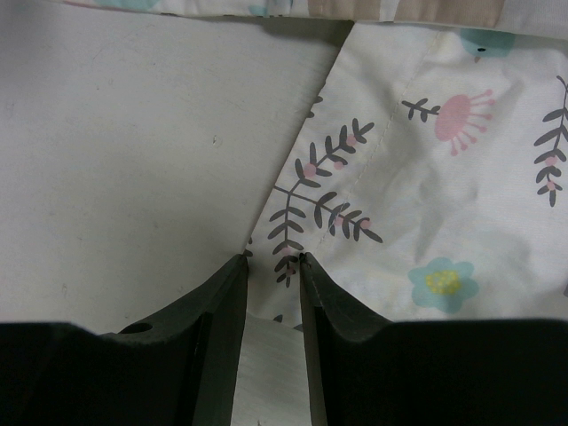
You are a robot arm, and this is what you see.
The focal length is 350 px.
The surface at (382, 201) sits 14 cm from the camera.
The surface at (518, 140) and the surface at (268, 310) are 12 cm apart.
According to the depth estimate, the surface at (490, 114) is 13 cm from the camera.
